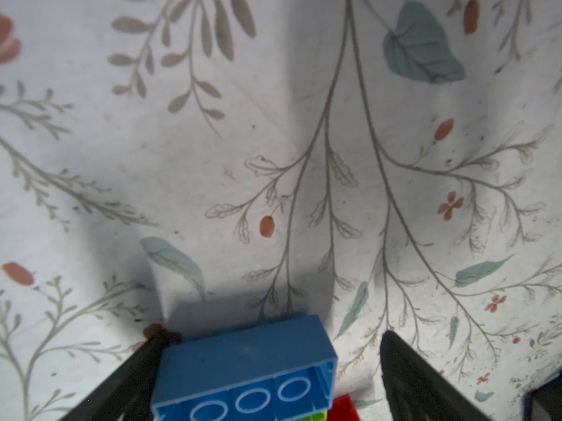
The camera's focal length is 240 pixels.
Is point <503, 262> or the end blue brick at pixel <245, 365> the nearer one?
Should be the end blue brick at pixel <245, 365>.
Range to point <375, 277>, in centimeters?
That's 11.0 centimeters.
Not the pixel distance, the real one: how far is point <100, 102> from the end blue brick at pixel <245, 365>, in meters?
About 0.086 meters apart.
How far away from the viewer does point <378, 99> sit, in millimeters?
76 millimeters.
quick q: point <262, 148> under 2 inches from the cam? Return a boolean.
False
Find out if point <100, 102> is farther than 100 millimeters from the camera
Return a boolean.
False
